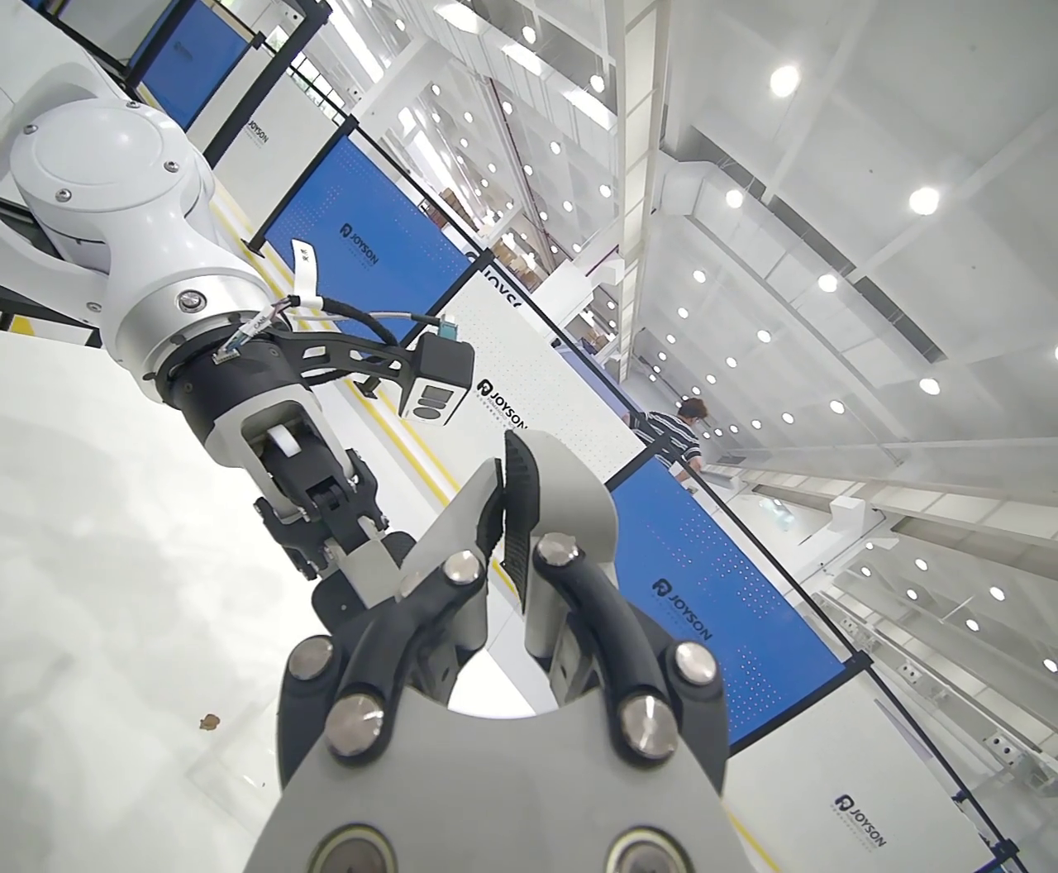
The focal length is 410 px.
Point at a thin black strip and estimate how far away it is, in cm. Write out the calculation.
Location: (350, 122)
Opposite edges: (250, 250), (351, 115)
Size in pixels = sqrt((351 - 250)^2 + (250 - 115)^2) = 169 px
Actual size: about 72.0 cm
Distance = focal length * actual size / size in pixels = 410 * 72.0 / 169 = 174.7 cm
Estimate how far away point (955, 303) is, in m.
2.354
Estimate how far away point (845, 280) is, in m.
2.962
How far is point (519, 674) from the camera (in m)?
1.600
